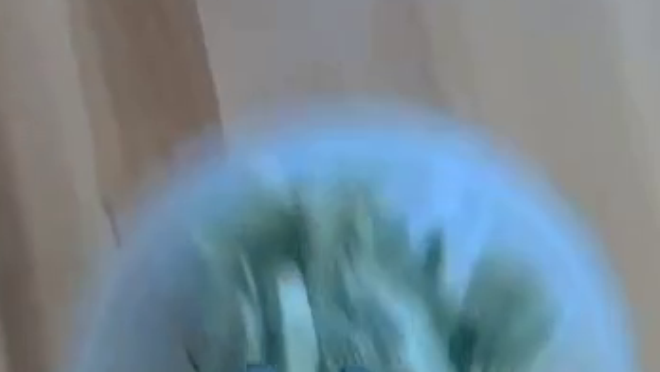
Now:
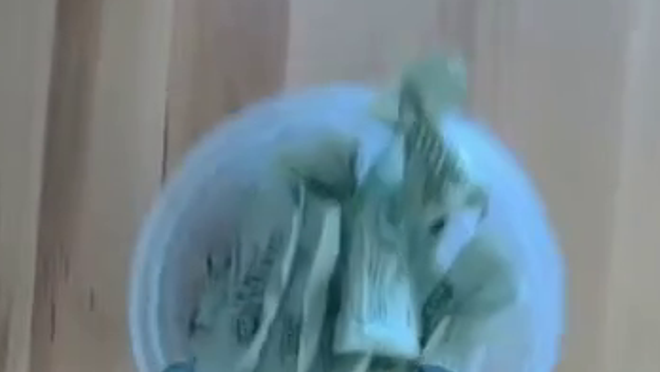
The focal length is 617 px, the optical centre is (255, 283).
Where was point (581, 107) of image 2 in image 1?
[579, 41]
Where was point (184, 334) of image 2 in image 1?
out of view
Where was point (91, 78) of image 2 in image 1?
[17, 189]
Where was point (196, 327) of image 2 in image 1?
out of view
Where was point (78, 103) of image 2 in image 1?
[10, 220]
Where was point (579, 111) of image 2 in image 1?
[578, 46]
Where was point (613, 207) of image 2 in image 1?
[657, 144]
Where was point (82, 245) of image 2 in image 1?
out of view
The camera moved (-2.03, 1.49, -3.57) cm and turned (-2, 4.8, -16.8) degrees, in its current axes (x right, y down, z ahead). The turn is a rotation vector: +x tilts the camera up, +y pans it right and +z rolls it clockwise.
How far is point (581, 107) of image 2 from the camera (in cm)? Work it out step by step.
In image 1: (579, 41)
Lens distortion: small
Without the rotation = (579, 41) rotated by (2, -4.8, 16.8) degrees = (576, 121)
Parallax in y = 121 − 107 = 14 px
Pixels from centre = 121 − 283 = -162 px
Depth = (focal length × move down − pixels from centre × move ahead) / parallax = (617 × 1.49 − (-162) × (-3.57)) / 14 = (919.33 − 578.34) / 14 = 340.99 / 14 = 24.4 cm
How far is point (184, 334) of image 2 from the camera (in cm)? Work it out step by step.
In image 1: out of view, so can't triangulate
Depth ≈ 15.1 cm
